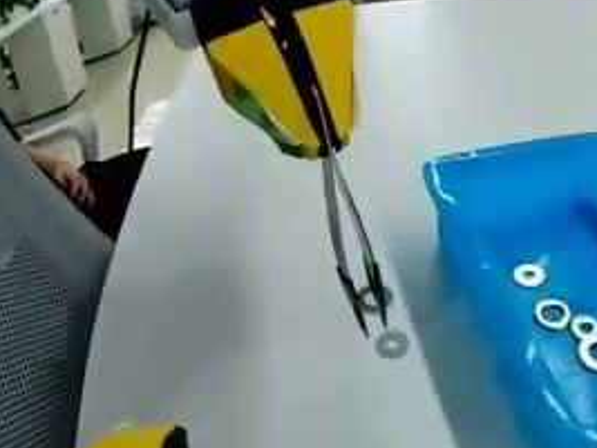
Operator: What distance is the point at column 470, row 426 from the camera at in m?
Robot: About 0.176 metres.
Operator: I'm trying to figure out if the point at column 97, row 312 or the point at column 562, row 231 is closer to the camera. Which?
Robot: The point at column 562, row 231.
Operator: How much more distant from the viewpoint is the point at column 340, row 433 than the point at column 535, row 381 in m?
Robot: About 0.053 metres.
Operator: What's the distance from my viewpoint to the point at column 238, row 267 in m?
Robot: About 0.288 metres.
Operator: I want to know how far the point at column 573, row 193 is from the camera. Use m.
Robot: About 0.252 metres.
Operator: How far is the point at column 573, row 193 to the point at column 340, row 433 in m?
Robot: About 0.197 metres.
